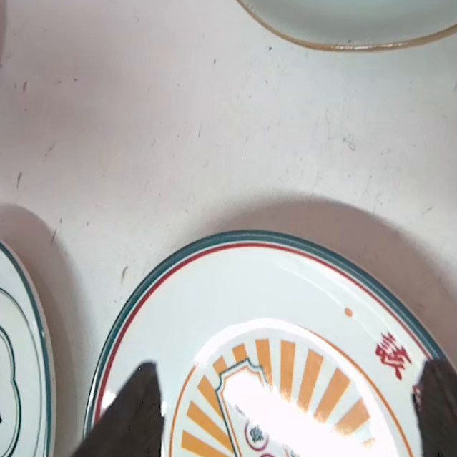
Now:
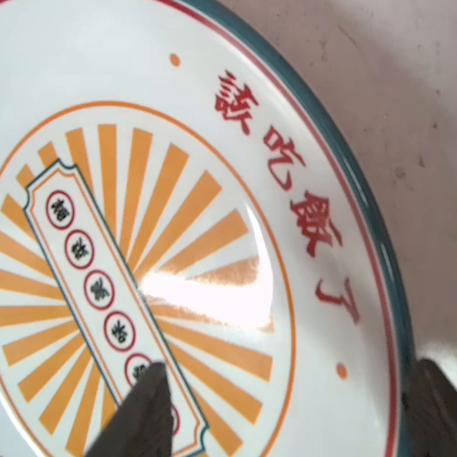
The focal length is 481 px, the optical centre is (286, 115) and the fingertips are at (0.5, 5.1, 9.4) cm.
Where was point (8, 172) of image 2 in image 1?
[207, 359]
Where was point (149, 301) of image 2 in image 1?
out of view
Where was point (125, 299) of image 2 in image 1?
out of view
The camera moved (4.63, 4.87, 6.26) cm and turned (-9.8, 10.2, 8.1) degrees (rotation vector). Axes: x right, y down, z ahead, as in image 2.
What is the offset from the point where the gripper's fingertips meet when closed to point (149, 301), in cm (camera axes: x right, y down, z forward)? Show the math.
Same point in image 1: out of view, so can't triangulate
Depth by eye: about 15.3 cm
Right of the camera: about -4.3 cm
Down from the camera: about 5.5 cm
From the fingertips = (right, down, depth) - fingertips = (-4.3, 5.5, 15.3) - (0.5, 5.1, 9.4) = (-4.8, 0.4, 5.9) cm
Between the fingers? no
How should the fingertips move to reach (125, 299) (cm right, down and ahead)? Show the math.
Same point in image 1: out of view, so can't triangulate
Depth by eye: about 15.6 cm
Right of the camera: about -5.2 cm
Down from the camera: about 5.6 cm
From the fingertips = (right, down, depth) - fingertips = (-5.2, 5.6, 15.6) - (0.5, 5.1, 9.4) = (-5.7, 0.5, 6.2) cm
Between the fingers? no
